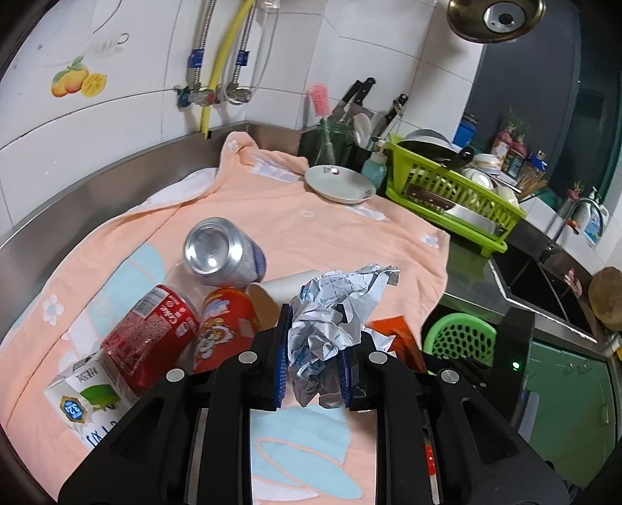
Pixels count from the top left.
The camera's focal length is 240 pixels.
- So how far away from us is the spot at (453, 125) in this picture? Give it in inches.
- about 25.3in
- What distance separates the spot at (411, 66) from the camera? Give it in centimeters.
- about 56.9cm
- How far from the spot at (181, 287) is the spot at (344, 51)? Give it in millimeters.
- about 841mm
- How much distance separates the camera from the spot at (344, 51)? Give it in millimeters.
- about 599mm
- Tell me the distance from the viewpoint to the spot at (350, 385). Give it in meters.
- about 0.072m
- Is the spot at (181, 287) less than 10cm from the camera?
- nope
